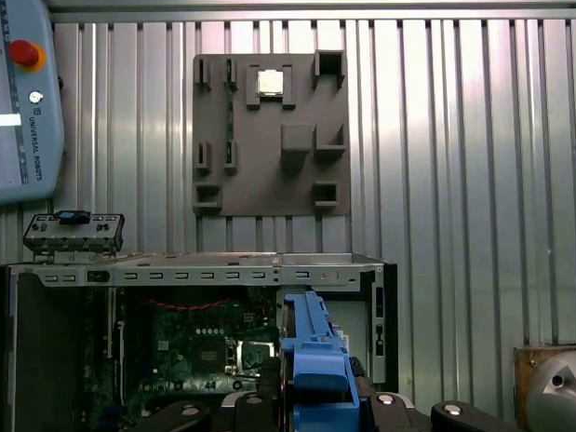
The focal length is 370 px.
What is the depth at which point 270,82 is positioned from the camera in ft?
1.570

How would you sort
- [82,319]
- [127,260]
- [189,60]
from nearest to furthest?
[127,260] < [82,319] < [189,60]

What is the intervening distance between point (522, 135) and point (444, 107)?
11.5cm

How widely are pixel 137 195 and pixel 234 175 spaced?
0.434 ft

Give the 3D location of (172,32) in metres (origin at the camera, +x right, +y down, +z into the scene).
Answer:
(-0.158, -0.251, 0.501)

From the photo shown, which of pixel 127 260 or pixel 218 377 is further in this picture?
pixel 218 377

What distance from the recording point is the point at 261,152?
1.594 feet

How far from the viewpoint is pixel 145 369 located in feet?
1.469

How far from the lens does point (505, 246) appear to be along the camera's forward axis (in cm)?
49.3

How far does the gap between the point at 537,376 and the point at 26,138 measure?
0.717 meters

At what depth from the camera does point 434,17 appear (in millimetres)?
507

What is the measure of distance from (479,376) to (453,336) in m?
0.065

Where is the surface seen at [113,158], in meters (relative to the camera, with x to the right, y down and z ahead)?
(-0.234, -0.076, 0.492)

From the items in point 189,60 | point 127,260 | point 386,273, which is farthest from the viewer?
point 189,60

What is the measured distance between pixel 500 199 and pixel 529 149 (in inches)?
3.22

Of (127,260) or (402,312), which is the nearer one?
(127,260)

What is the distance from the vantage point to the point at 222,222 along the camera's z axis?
1.602 ft

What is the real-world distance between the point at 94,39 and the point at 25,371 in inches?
16.43

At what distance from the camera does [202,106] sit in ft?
1.602

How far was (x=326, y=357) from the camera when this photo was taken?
0.119 metres

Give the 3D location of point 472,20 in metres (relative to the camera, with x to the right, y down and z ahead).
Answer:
(0.258, -0.274, 0.508)

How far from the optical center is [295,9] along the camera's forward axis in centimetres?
50.5

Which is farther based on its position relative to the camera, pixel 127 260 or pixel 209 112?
pixel 209 112
